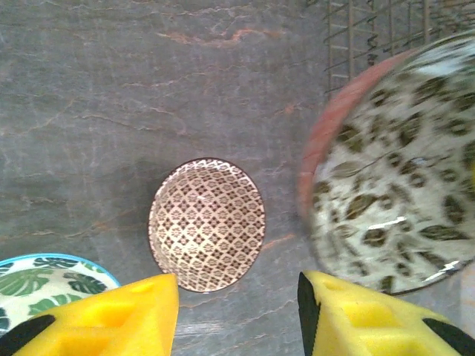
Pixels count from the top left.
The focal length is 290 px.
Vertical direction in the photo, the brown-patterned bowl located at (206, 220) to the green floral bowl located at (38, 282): down.
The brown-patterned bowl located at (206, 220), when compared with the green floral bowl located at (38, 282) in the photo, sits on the right.
